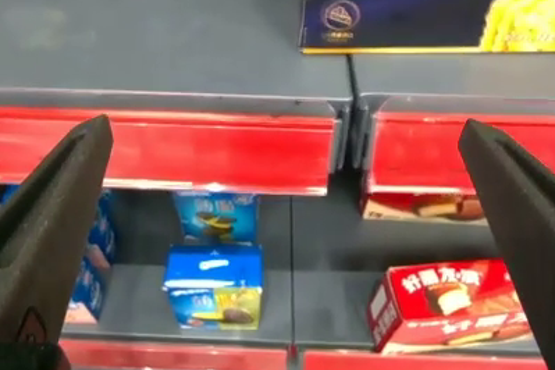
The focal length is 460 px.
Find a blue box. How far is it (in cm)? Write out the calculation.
Location: (217, 214)
Opposite edges: (180, 217), (256, 217)
Size in the image = 256 - 180 = 76 px
Physical size: about 9.6 cm
Depth = focal length * physical size / size in the image = 460 * 9.6 / 76 = 58.1 cm
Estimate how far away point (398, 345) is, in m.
0.499
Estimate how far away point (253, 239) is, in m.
0.597
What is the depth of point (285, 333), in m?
0.545
